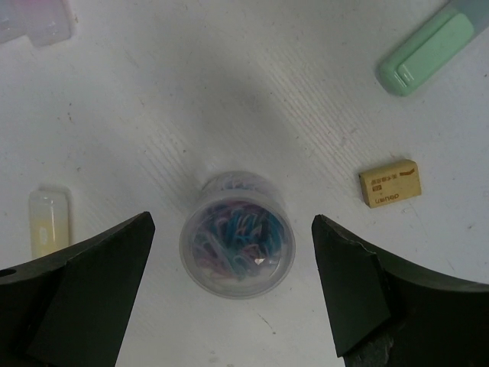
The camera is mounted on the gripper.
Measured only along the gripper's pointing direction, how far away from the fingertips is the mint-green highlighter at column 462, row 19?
Roughly 82 mm ahead of the tips.
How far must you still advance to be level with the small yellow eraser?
36 mm ahead.
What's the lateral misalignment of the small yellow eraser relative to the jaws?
97 mm to the right or so.
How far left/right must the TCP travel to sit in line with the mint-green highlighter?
Approximately 117 mm to the right.
